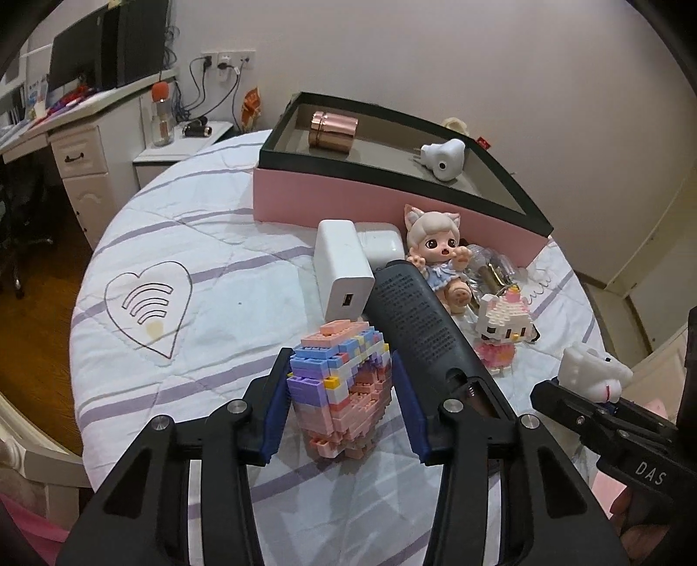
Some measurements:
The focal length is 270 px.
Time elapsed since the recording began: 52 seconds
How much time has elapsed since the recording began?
The time elapsed since the recording began is 52 seconds.

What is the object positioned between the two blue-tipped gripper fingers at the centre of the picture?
A multicoloured toy-brick construction

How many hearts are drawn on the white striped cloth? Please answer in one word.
One

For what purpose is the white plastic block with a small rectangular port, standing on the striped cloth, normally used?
It is normally used to charge electronic devices.

Give the depth of the white charger at 344,270 relative to the camera.
0.140 m, roughly.

